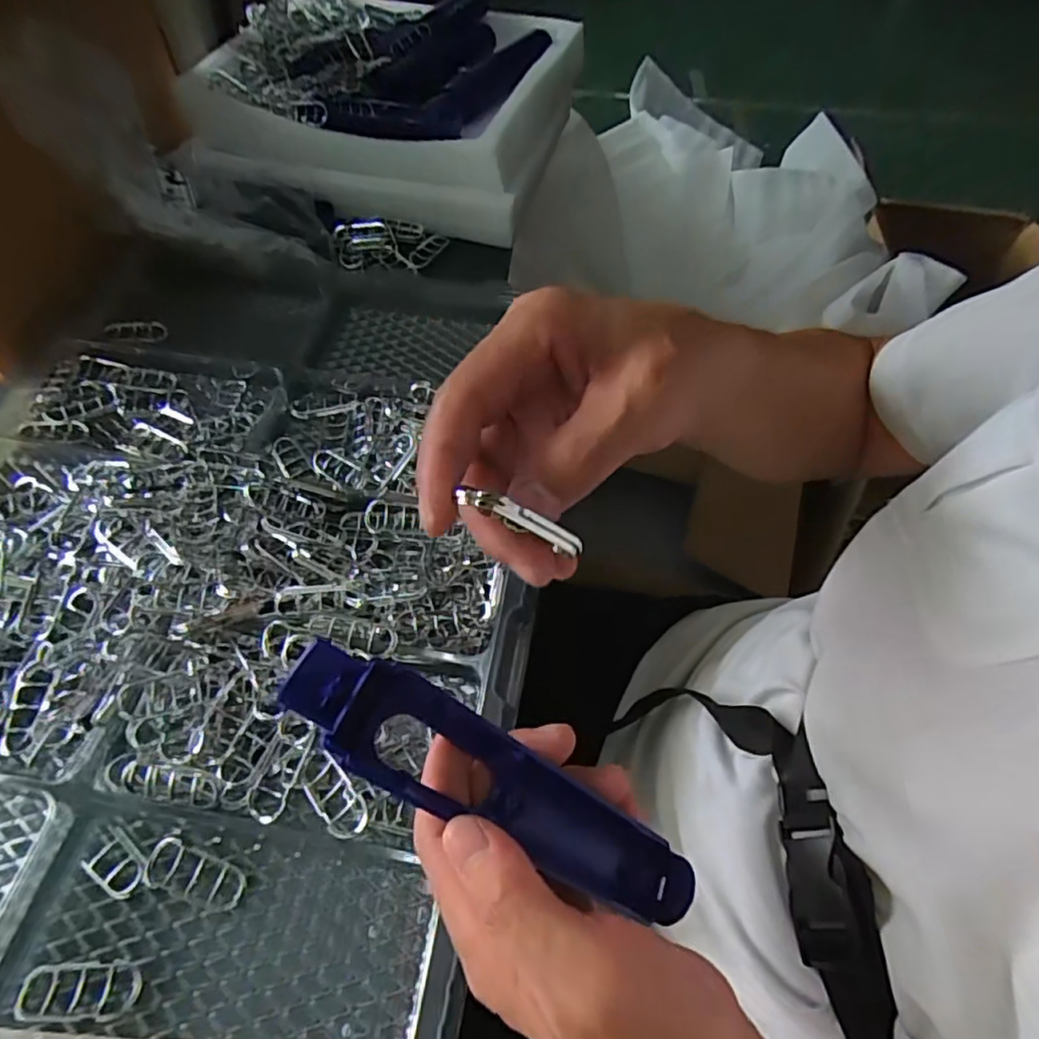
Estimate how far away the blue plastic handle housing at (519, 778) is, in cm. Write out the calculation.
Endpoints: (290, 673), (696, 888)
Real span: about 17.3 cm
Span in the image = sqrt((696 - 290)^2 + (888 - 673)^2) = 459 px
Focal length: about 630 px
Distance = focal length * real span / span in the image = 630 * 17.3 / 459 = 23.7 cm
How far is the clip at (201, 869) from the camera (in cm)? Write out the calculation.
Endpoints: (149, 855), (241, 900)
Real span: about 5.2 cm
Span in the image = sqrt((241 - 149)^2 + (900 - 855)^2) = 102 px
Distance = focal length * real span / span in the image = 630 * 5.2 / 102 = 32.1 cm
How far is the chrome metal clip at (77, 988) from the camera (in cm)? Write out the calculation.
Endpoints: (17, 994), (142, 990)
Real span: about 5.7 cm
Span in the image = sqrt((142 - 17)^2 + (994 - 990)^2) = 125 px
Distance = focal length * real span / span in the image = 630 * 5.7 / 125 = 28.7 cm
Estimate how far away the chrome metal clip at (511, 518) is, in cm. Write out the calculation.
Endpoints: (455, 488), (582, 550)
Real span: about 4.6 cm
Span in the image = sqrt((582 - 455)^2 + (550 - 488)^2) = 141 px
Distance = focal length * real span / span in the image = 630 * 4.6 / 141 = 20.6 cm
